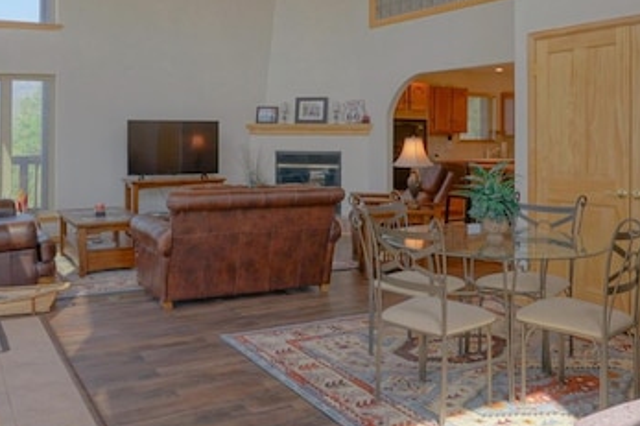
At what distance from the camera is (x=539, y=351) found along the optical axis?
13.9ft

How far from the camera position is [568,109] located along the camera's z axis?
15.9 ft

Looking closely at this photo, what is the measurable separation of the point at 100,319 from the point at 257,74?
547 cm

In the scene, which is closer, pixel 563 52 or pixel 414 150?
pixel 563 52

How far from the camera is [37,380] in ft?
11.4

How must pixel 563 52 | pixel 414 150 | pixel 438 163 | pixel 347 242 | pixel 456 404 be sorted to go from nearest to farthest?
1. pixel 456 404
2. pixel 563 52
3. pixel 414 150
4. pixel 347 242
5. pixel 438 163

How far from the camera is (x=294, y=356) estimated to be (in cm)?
396

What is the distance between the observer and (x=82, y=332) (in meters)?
4.34

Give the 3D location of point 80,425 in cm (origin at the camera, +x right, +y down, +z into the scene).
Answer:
(-109, 96, 297)

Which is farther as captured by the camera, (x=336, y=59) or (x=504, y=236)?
(x=336, y=59)

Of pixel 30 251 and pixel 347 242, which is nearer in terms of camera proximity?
pixel 30 251

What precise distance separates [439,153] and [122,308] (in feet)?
25.1

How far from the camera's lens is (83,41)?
7.94 meters

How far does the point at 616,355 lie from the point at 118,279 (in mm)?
3950

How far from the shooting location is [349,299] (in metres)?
5.37

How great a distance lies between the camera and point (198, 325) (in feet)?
15.0

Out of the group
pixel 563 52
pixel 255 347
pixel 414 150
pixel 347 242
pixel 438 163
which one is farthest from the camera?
pixel 438 163

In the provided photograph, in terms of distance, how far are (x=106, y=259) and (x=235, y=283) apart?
1.72 metres

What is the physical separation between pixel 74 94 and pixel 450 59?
14.9 ft

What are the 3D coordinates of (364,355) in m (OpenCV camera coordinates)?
(0.25, 0.84, 4.03)

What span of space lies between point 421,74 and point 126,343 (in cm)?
481

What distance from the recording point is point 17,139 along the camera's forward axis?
777 cm

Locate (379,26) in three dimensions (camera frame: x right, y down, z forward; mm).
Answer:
(710, -2278, 8008)
